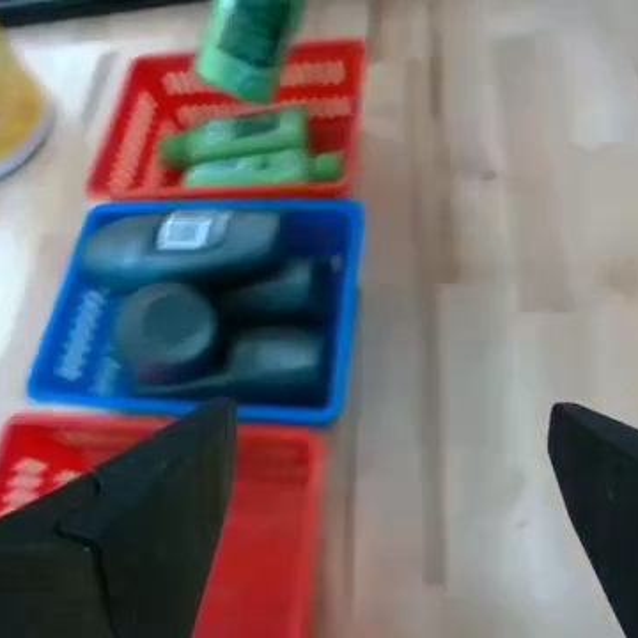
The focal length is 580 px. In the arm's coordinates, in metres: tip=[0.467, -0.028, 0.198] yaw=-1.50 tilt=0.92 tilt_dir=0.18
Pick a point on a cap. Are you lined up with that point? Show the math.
Cap: pixel (326, 169)
Going straight down, the gripper lands at: (421, 575)
Gap right in the image ≈ -0.039 m
Gap up in the image ≈ 0.217 m
Image right, in the arm's axes = (cos(yaw), sin(yaw)) = (cos(-1.50), sin(-1.50)) = (0.071, -0.997)
Image up, in the arm's axes = (-sin(yaw), cos(yaw)) = (0.997, 0.071)
Move = gap right · image right + gap up · image up = -0.039 · (0.071, -0.997) + 0.217 · (0.997, 0.071) = (0.214, 0.054) m
Goal = tip + move = (0.467, -0.028) + (0.214, 0.054) = (0.681, 0.026) m
Length of the move = √(0.214² + 0.054²) = 0.221 m
Lined up (within 0.02 m)? 0.221 ≥ 0.02, so no
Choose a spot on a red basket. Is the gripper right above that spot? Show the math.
Red basket: pixel (169, 100)
Going straight down, the gripper lands at: (421, 575)
Gap right in the image ≈ -0.145 m
Gap up in the image ≈ 0.289 m
Image right, in the arm's axes = (cos(yaw), sin(yaw)) = (cos(-1.50), sin(-1.50)) = (0.071, -0.997)
Image up, in the arm's axes = (-sin(yaw), cos(yaw)) = (0.997, 0.071)
Move = gap right · image right + gap up · image up = -0.145 · (0.071, -0.997) + 0.289 · (0.997, 0.071) = (0.278, 0.165) m
Goal = tip + move = (0.467, -0.028) + (0.278, 0.165) = (0.745, 0.137) m
Length of the move = √(0.278² + 0.165²) = 0.323 m
Lined up (within 0.02 m)? 0.323 ≥ 0.02, so no
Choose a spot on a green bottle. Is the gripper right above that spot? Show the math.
Green bottle: pixel (256, 41)
Going straight down, the gripper lands at: (421, 575)
Gap right in the image ≈ -0.056 m
Gap up in the image ≈ 0.205 m
Image right, in the arm's axes = (cos(yaw), sin(yaw)) = (cos(-1.50), sin(-1.50)) = (0.071, -0.997)
Image up, in the arm's axes = (-sin(yaw), cos(yaw)) = (0.997, 0.071)
Move = gap right · image right + gap up · image up = -0.056 · (0.071, -0.997) + 0.205 · (0.997, 0.071) = (0.200, 0.070) m
Goal = tip + move = (0.467, -0.028) + (0.200, 0.070) = (0.667, 0.042) m
Length of the move = √(0.200² + 0.070²) = 0.212 m
Lined up (within 0.02 m)? 0.212 ≥ 0.02, so no
